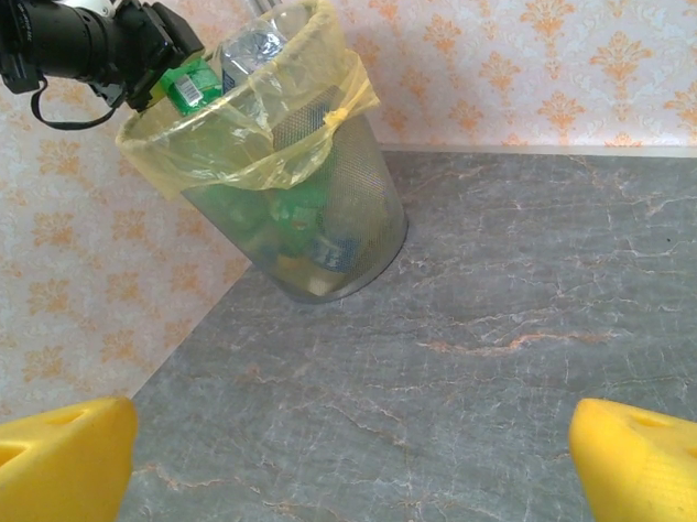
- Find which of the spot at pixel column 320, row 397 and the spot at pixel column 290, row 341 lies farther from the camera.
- The spot at pixel column 290, row 341.
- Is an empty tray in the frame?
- No.
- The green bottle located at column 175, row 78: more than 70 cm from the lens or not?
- No.
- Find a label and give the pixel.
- column 192, row 96
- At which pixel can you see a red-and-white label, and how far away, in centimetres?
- I can't see the red-and-white label here.
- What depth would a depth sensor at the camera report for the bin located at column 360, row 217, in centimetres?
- 50.8 cm.
